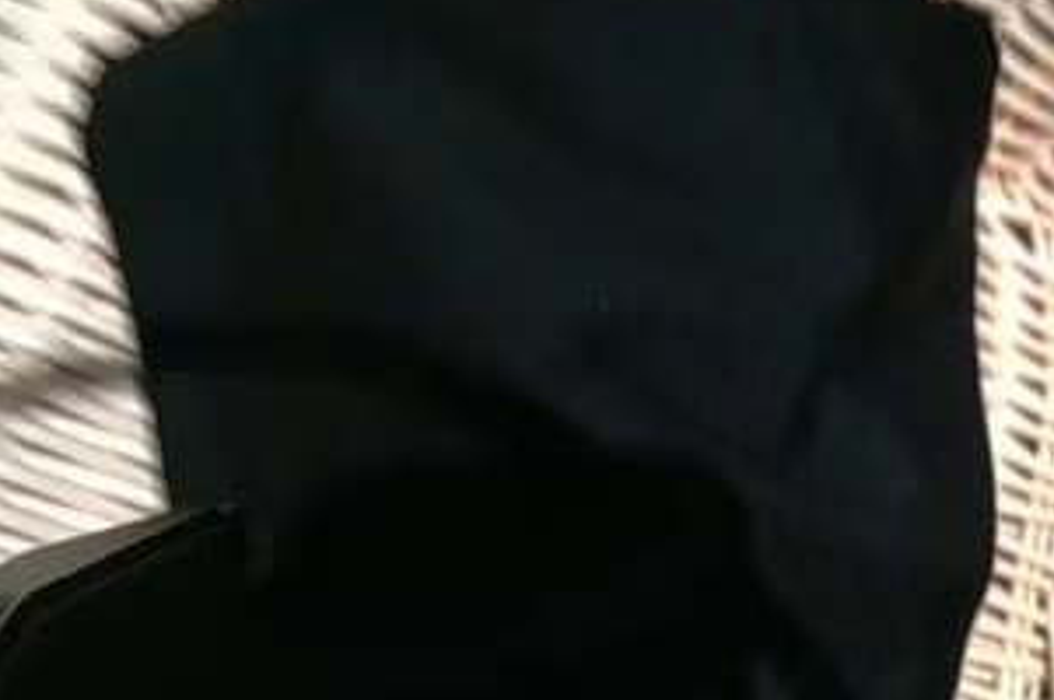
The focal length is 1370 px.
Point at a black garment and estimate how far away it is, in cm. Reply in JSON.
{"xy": [523, 530], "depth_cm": 13.8}
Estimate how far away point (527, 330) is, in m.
0.140
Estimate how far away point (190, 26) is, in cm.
16.2
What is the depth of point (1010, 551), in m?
0.216
